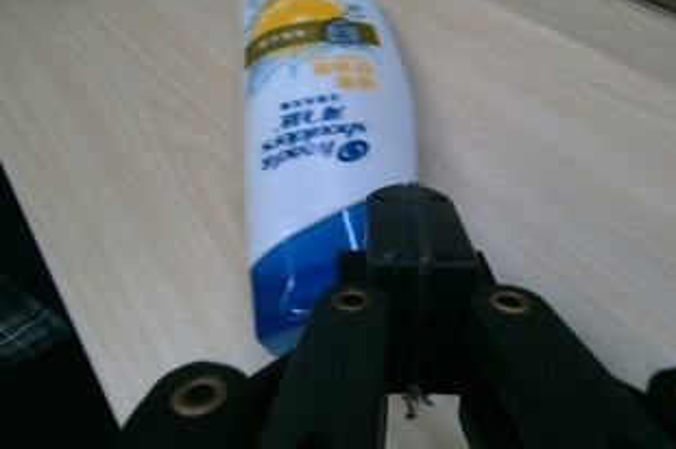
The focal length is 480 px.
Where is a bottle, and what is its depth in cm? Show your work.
Position in the image: (330, 116)
Opposite edges: (244, 152), (414, 148)
Apparent size = sqrt((414 - 244)^2 + (152 - 148)^2) = 170 px
True size: about 5.4 cm
Depth = focal length * true size / apparent size = 480 * 5.4 / 170 = 15.2 cm
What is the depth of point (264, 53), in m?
0.17
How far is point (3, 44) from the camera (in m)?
0.28
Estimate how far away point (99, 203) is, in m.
0.19
